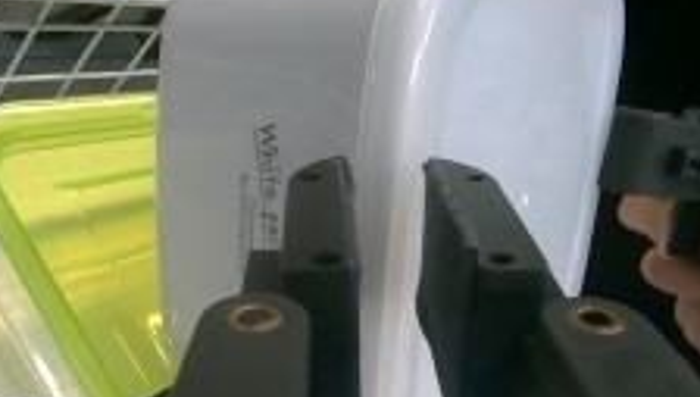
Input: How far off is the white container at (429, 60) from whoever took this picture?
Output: 10.9 centimetres
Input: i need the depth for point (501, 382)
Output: 8.2 centimetres
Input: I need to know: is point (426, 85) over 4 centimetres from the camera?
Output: yes
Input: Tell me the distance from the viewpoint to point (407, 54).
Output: 10.7 centimetres
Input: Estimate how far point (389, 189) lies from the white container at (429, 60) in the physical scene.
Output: 2.2 centimetres
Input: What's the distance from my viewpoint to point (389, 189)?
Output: 10.6 centimetres
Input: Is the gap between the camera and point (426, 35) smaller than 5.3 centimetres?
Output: no
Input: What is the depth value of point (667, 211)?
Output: 25.8 centimetres
